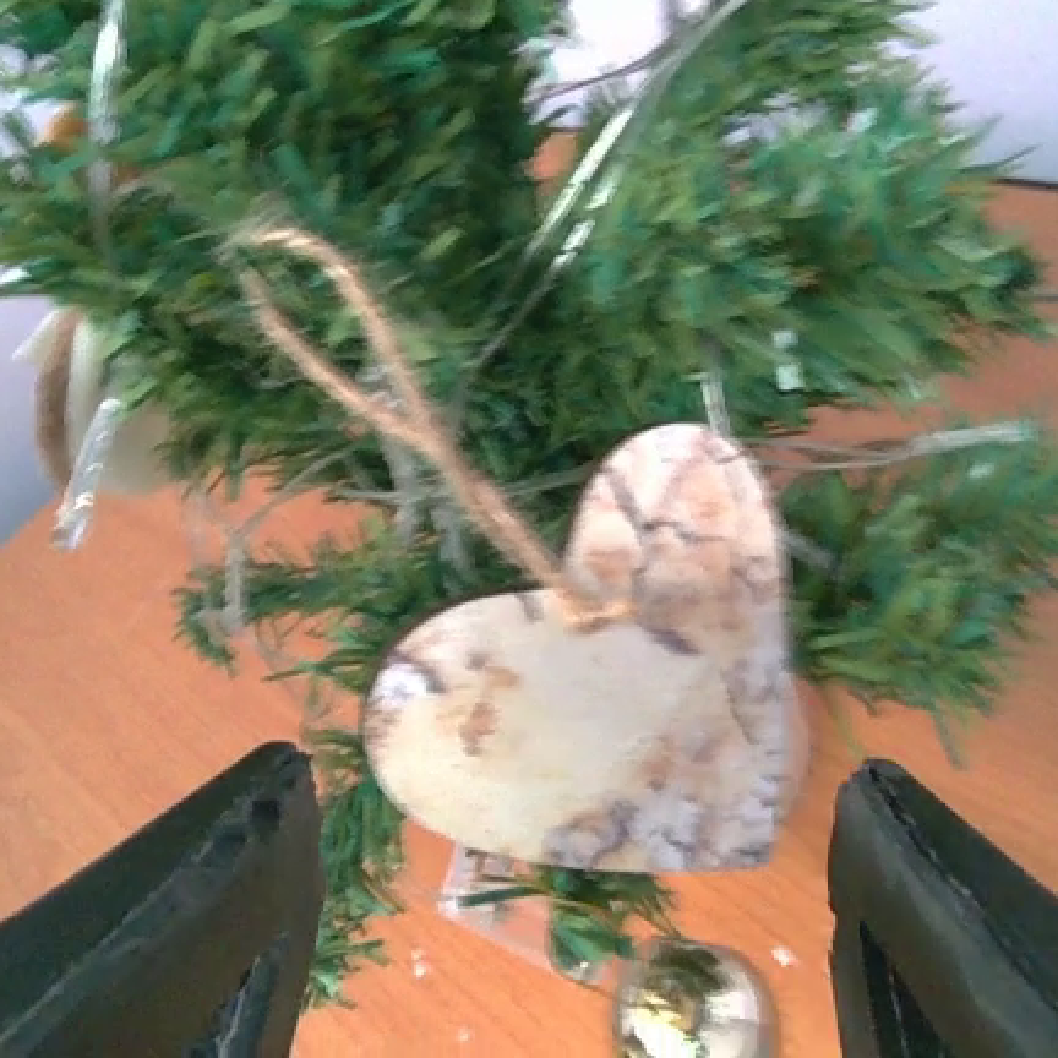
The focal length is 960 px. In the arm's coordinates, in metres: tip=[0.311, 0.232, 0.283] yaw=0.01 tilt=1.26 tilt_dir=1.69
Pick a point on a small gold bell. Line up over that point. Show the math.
Small gold bell: pixel (689, 997)
Going straight down, the gripper lands: below the picture
Gap right in the picture ≈ -0.021 m
Gap up in the picture ≈ 0.014 m
Picture right, in the arm's axes = (cos(yaw), sin(yaw)) = (cos(0.01), sin(0.01)) = (1.000, 0.010)
Picture up, in the arm's axes = (-sin(yaw), cos(yaw)) = (-0.010, 1.000)
Move = gap right × picture right + gap up × picture up = -0.021 × (1.000, 0.010) + 0.014 × (-0.010, 1.000) = (-0.021, 0.014) m
Target = tip + move = (0.311, 0.232) + (-0.021, 0.014) = (0.290, 0.246) m
Length of the move = √((-0.021)² + 0.014²) = 0.025 m
Lined up before moving (within 0.02 m)? 0.025 ≥ 0.02, so no
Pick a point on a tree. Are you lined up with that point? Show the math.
Tree: pixel (336, 40)
Going straight down, the gripper lands: below the picture
Gap right in the picture ≈ -0.024 m
Gap up in the picture ≈ 0.100 m
Picture right, in the arm's axes = (cos(yaw), sin(yaw)) = (cos(0.01), sin(0.01)) = (1.000, 0.010)
Picture up, in the arm's axes = (-sin(yaw), cos(yaw)) = (-0.010, 1.000)
Move = gap right × picture right + gap up × picture up = -0.024 × (1.000, 0.010) + 0.100 × (-0.010, 1.000) = (-0.025, 0.100) m
Target = tip + move = (0.311, 0.232) + (-0.025, 0.100) = (0.286, 0.332) m
Length of the move = √((-0.025)² + 0.100²) = 0.103 m
Lined up (within 0.02 m)? 0.103 ≥ 0.02, so no
